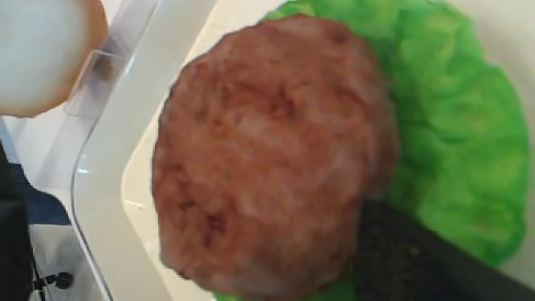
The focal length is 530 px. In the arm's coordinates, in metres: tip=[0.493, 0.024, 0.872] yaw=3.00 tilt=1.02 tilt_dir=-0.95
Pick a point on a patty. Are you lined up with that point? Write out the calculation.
Patty: pixel (274, 155)
Going straight down, the gripper lands at: (252, 240)
Gap right in the image ≈ 0.008 m
Gap up in the image ≈ 0.021 m
Image right, in the arm's axes = (cos(yaw), sin(yaw)) = (cos(3.00), sin(3.00)) = (-0.990, 0.141)
Image up, in the arm's axes = (-sin(yaw), cos(yaw)) = (-0.141, -0.990)
Move = gap right × image right + gap up × image up = 0.008 × (-0.990, 0.141) + 0.021 × (-0.141, -0.990) = (-0.011, -0.020) m
Goal = tip + move = (0.493, 0.024) + (-0.011, -0.020) = (0.482, 0.004) m
Length of the move = √((-0.011)² + (-0.020)²) = 0.023 m
Lined up (within 0.02 m)? 0.023 ≥ 0.02, so no
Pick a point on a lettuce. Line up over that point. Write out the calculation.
Lettuce: pixel (449, 155)
Going straight down, the gripper lands at: (252, 240)
Gap right in the image ≈ 0.036 m
Gap up in the image ≈ 0.022 m
Image right, in the arm's axes = (cos(yaw), sin(yaw)) = (cos(3.00), sin(3.00)) = (-0.990, 0.141)
Image up, in the arm's axes = (-sin(yaw), cos(yaw)) = (-0.141, -0.990)
Move = gap right × image right + gap up × image up = 0.036 × (-0.990, 0.141) + 0.022 × (-0.141, -0.990) = (-0.039, -0.017) m
Goal = tip + move = (0.493, 0.024) + (-0.039, -0.017) = (0.454, 0.007) m
Length of the move = √((-0.039)² + (-0.017)²) = 0.043 m
Lined up to begin with (within 0.02 m)? 0.043 ≥ 0.02, so no
